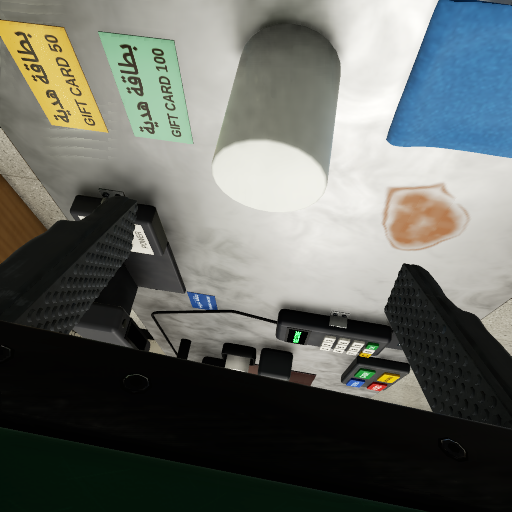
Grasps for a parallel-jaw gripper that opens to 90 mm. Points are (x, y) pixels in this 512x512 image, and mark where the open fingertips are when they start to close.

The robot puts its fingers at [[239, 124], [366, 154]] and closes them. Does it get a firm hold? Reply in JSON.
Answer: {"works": false, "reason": "finger_hits_object"}

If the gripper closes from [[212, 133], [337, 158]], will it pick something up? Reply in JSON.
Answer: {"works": true}

